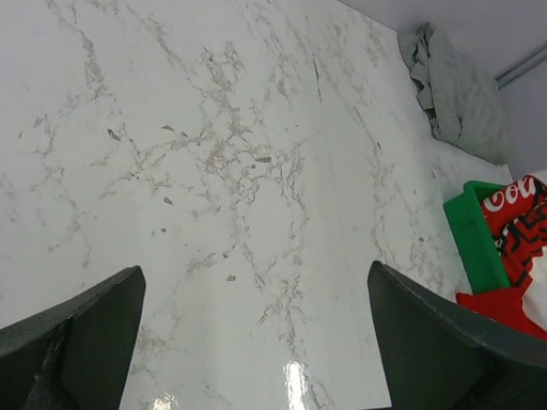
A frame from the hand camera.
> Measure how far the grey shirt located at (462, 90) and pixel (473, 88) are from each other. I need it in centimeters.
6.8 cm.
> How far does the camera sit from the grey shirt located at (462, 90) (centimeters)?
84.7 cm.
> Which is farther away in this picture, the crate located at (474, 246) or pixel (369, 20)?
Pixel (369, 20).
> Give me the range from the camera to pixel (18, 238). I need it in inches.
13.4 in.
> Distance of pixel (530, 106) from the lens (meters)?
0.973 m.
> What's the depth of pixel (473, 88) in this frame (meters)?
0.895 m.
